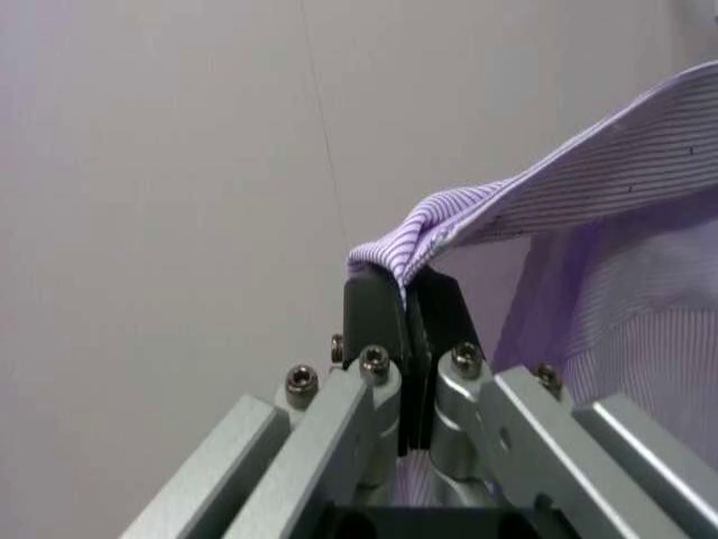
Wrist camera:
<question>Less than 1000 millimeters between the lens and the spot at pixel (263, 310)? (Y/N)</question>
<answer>Y</answer>
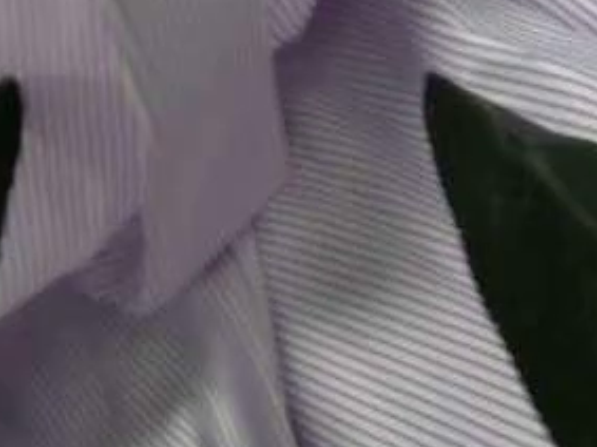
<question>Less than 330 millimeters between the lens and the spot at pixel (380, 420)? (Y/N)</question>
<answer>Y</answer>
